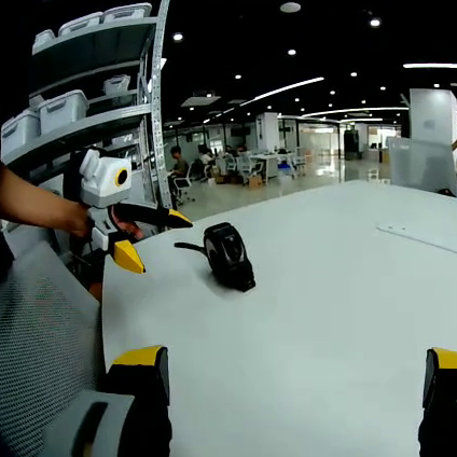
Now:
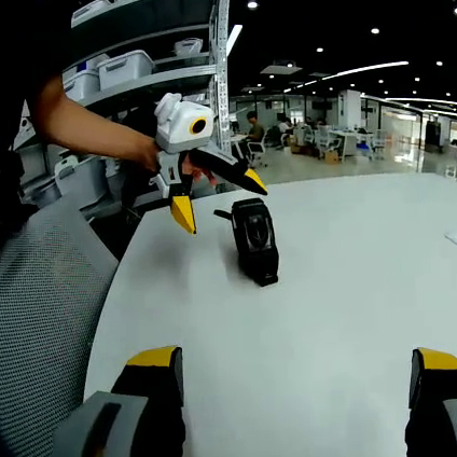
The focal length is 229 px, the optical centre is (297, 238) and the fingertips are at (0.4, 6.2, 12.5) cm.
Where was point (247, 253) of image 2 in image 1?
[226, 268]
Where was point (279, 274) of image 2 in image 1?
[255, 280]
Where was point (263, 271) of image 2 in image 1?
[243, 279]
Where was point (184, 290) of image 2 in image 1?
[177, 308]
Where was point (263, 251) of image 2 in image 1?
[240, 263]
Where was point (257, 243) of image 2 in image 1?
[234, 256]
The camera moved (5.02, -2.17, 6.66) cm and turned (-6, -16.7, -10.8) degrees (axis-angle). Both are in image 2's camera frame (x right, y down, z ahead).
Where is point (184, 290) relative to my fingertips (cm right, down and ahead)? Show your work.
In image 1: (177, 308)
Lens distortion: too large to triangulate
Depth by eye ≈ 25.8 cm
Right of the camera ≈ -14.2 cm
Down from the camera ≈ 6.6 cm
From the fingertips = (right, down, depth) − fingertips = (-14.2, 6.6, 25.8) − (0.4, 6.2, 12.5) = (-14.6, 0.4, 13.3) cm
Between the fingers? no
